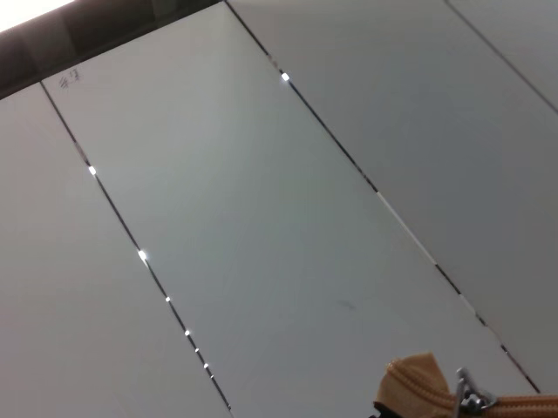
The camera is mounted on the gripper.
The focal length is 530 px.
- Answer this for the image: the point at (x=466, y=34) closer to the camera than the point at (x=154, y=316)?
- No.
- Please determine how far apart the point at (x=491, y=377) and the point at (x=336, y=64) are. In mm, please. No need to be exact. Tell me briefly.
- Looks like 568 millimeters.
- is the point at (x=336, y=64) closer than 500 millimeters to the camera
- No.
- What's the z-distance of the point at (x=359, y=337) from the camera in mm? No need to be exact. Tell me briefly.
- Approximately 797 millimeters.
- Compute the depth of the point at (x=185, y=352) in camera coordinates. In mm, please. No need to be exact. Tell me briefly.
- I'd estimate 784 millimeters.
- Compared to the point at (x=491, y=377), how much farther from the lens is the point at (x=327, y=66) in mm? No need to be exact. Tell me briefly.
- Just about 158 millimeters.
